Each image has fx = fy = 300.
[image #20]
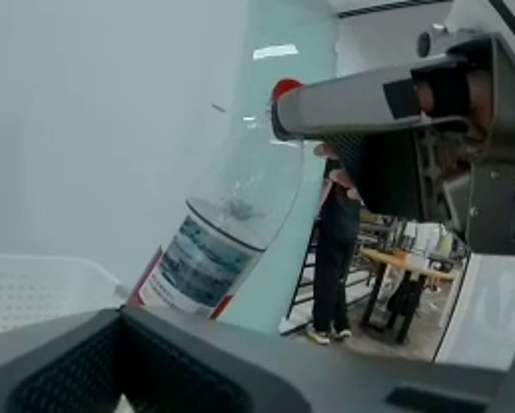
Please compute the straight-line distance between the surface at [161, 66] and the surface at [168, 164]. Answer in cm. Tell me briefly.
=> Approximately 36.1 cm.
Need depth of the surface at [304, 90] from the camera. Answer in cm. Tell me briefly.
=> 17.3 cm, roughly.
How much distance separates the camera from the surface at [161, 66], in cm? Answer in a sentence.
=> I'd say 94.5 cm.
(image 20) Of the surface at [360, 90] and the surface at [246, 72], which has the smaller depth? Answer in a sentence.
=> The closer one is the surface at [360, 90].
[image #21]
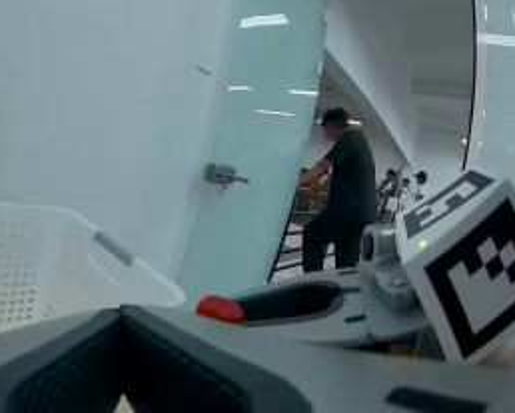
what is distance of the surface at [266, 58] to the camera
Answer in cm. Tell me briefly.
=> Roughly 142.7 cm.
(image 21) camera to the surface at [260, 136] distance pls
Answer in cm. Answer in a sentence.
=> I'd say 155.6 cm.
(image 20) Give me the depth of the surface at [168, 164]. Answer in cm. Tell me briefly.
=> Depth: 107.5 cm.
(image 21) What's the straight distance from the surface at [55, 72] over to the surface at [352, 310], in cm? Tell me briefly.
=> Around 88.3 cm, point to point.
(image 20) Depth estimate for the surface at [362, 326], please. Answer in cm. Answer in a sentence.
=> It's roughly 393.2 cm from the lens.
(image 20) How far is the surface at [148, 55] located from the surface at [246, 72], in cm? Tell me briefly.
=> Close to 53.3 cm.
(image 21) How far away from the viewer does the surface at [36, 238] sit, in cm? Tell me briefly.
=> Roughly 35.0 cm.
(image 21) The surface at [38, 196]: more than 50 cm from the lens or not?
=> yep
